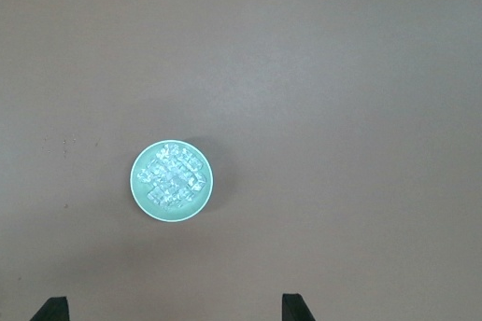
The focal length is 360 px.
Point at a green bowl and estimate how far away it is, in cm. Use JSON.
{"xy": [191, 208], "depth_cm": 60.5}
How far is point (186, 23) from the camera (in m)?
0.608
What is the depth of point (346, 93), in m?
0.616
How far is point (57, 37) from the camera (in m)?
0.614
